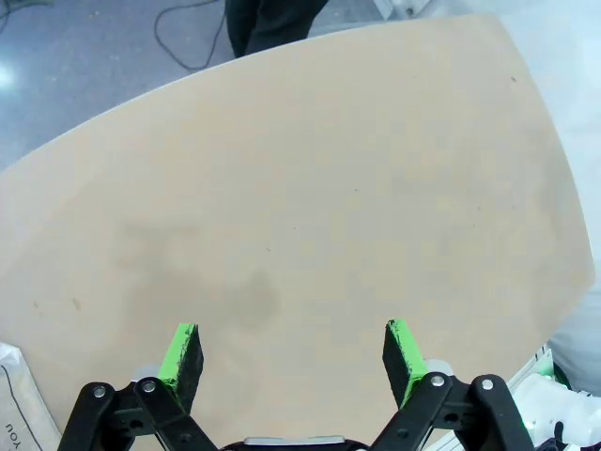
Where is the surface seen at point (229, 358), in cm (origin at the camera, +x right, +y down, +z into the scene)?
(-7.8, 14.1, 35.2)

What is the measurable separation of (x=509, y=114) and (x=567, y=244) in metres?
0.268

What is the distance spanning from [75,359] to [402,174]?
0.453m

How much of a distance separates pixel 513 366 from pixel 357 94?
480 mm

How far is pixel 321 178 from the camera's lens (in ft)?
1.264

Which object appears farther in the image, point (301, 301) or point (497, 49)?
point (497, 49)

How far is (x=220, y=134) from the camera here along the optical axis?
364 mm

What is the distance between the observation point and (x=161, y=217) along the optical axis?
34.6cm

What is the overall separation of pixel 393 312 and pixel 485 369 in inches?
7.89

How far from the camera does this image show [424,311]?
407mm

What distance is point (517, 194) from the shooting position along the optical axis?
459 millimetres

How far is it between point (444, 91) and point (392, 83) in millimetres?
87

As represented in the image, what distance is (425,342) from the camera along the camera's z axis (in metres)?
0.405

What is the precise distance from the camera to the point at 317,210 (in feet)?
1.256

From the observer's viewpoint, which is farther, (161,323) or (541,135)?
(541,135)

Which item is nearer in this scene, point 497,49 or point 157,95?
point 157,95

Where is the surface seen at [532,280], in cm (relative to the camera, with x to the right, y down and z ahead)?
(38.0, 8.2, 46.1)

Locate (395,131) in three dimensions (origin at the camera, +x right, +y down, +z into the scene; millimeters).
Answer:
(122, -126, 409)

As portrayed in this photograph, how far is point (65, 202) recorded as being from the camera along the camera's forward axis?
1.054ft

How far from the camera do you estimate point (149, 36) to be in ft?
3.903

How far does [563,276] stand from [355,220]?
0.441 meters
